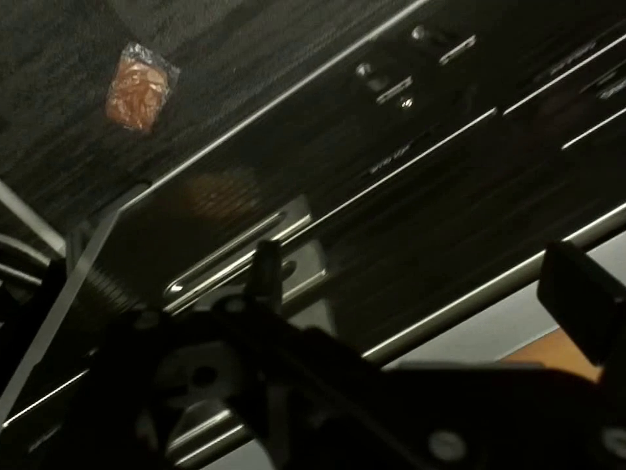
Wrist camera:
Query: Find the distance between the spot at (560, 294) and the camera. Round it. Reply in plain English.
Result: In this image, the depth of the spot at (560, 294) is roughly 6 in.
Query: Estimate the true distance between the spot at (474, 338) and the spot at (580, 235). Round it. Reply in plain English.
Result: The direct distance between the spot at (474, 338) and the spot at (580, 235) works out to 3 in.
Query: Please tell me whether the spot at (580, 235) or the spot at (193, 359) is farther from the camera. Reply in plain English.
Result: Of the spot at (580, 235) and the spot at (193, 359), the camera is farther from the spot at (580, 235).
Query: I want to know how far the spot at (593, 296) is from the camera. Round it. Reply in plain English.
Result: From the viewpoint of this photo, the spot at (593, 296) is 5 in away.
